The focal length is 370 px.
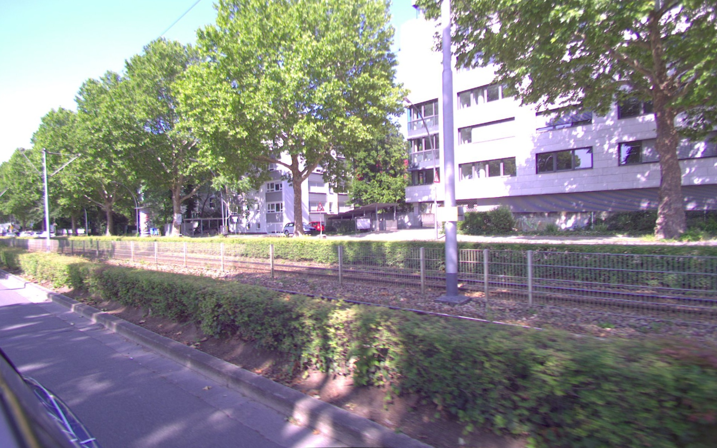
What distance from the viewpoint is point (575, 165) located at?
2890 cm

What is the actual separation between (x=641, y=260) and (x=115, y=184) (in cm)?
7202

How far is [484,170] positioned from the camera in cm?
3407

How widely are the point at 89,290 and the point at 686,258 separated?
12.1 metres

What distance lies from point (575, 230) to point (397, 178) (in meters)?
33.6

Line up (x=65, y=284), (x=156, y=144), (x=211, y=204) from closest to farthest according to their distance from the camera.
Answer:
(x=65, y=284), (x=156, y=144), (x=211, y=204)

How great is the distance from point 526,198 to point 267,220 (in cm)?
3450

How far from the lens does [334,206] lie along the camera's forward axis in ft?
191

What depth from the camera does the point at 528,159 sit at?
3074cm

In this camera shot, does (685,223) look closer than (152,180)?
Yes

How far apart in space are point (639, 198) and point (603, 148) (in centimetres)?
417

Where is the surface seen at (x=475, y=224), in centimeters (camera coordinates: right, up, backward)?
(845, -10, -2561)

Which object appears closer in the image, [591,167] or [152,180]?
[591,167]

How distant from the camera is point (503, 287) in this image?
7.70 m

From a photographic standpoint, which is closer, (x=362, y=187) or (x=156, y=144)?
(x=156, y=144)

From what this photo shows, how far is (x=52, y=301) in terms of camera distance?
8.07m

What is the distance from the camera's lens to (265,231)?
53.6 meters

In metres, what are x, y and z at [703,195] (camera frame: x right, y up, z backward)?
(22.79, 1.73, -24.21)

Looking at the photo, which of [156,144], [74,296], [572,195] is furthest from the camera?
[156,144]

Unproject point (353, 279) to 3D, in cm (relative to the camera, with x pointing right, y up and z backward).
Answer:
(2, -139, -946)

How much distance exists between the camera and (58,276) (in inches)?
363

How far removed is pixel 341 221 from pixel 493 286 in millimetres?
31074

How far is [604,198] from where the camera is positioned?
27.8 meters
